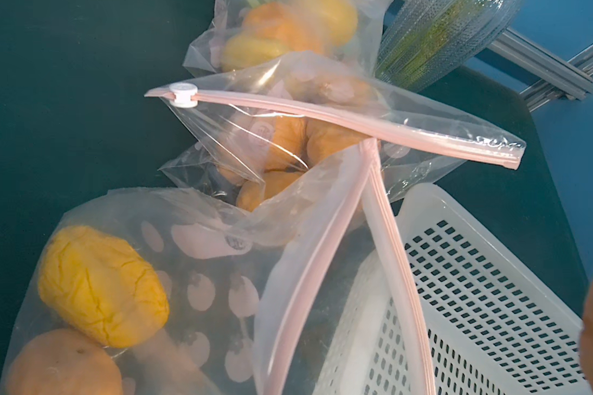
(1) To shove the wrinkled yellow potato toward the middle of the image, which side of it do you press on, left or right?
Solution: Left
(2) In an upside-down mirrored copy of this picture, flipped only top to bottom, which half holds the wrinkled yellow potato: left or right?
Solution: Left
